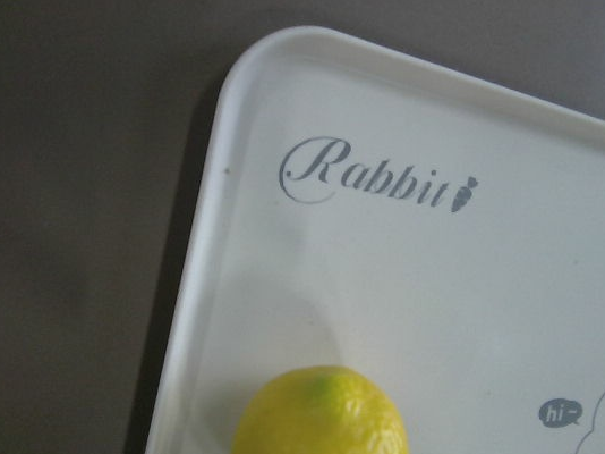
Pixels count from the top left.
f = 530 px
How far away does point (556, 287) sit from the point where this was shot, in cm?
25.4 cm or so.
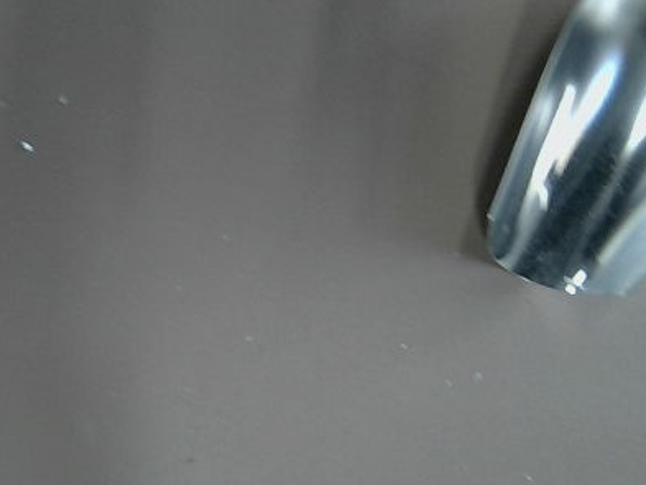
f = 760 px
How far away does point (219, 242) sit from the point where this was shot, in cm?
31.0 cm or so.
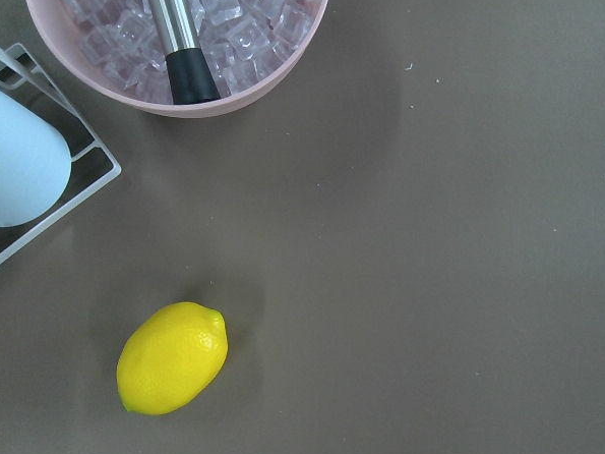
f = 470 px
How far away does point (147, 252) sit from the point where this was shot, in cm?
38.1 cm or so.
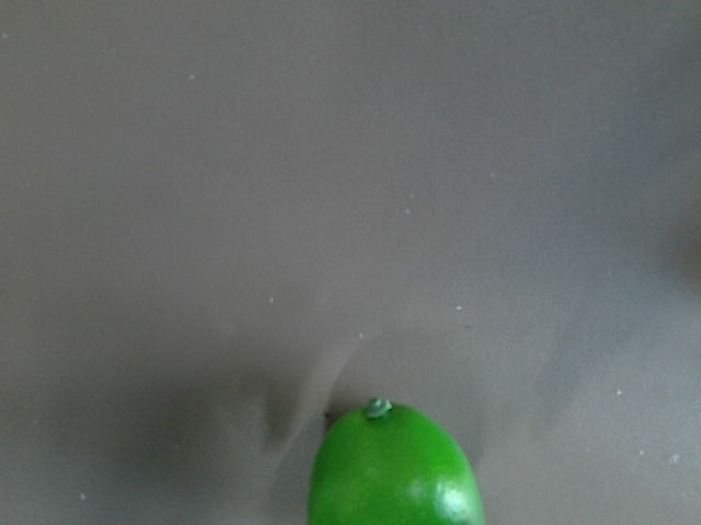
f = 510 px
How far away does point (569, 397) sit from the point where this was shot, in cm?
17.8 cm or so.
